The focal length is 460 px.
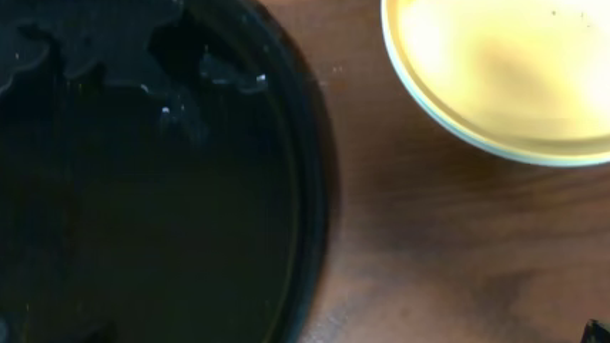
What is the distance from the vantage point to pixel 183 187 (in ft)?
0.883

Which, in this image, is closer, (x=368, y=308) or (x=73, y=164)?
(x=368, y=308)

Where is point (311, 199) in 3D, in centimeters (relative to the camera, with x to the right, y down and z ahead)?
(0.4, 1.6, 25.1)

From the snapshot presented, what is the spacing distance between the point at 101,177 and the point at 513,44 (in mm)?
249

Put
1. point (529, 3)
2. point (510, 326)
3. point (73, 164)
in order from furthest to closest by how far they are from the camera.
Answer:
point (73, 164) → point (529, 3) → point (510, 326)

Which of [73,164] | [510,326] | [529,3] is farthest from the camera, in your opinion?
[73,164]

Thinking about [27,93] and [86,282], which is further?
[27,93]

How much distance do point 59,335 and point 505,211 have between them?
248mm

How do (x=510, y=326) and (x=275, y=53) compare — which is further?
(x=275, y=53)

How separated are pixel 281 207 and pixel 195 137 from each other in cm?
6.8

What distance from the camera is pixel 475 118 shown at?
0.807 ft

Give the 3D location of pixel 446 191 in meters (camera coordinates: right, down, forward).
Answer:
(0.077, 0.011, 0.245)

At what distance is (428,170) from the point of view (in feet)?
0.820

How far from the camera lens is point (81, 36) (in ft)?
1.022

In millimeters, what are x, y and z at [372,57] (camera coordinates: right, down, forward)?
(41, -68, 276)

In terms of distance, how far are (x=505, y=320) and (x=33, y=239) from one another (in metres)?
0.263

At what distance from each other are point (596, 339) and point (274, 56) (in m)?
0.229

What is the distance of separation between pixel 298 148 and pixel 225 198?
4.9 cm

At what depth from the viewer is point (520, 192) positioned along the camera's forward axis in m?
0.238

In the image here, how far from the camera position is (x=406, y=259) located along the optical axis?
23.8 centimetres

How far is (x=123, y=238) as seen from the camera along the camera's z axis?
266 mm

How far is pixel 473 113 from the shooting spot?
0.248m

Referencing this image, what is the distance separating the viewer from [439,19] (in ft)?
0.870
